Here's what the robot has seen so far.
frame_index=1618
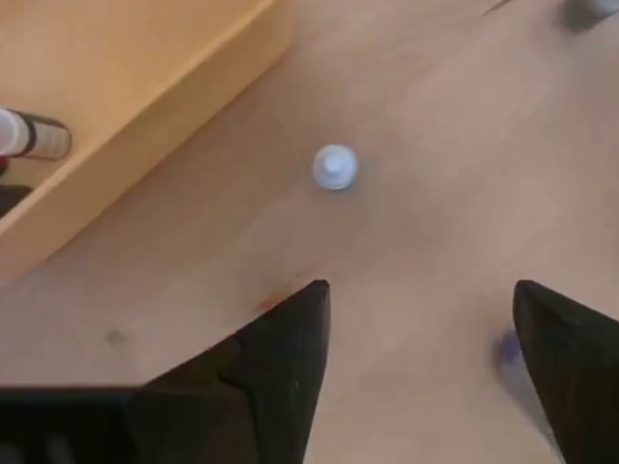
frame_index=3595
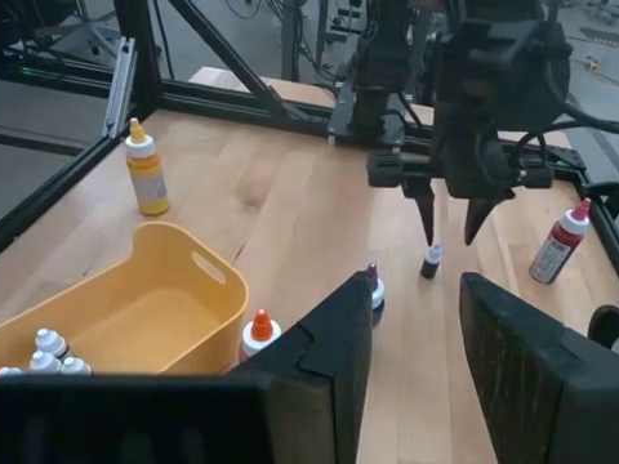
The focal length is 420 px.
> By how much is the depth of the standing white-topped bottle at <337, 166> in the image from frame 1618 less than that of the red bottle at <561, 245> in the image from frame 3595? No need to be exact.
33 centimeters
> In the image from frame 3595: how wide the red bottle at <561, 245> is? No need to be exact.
around 3 centimeters
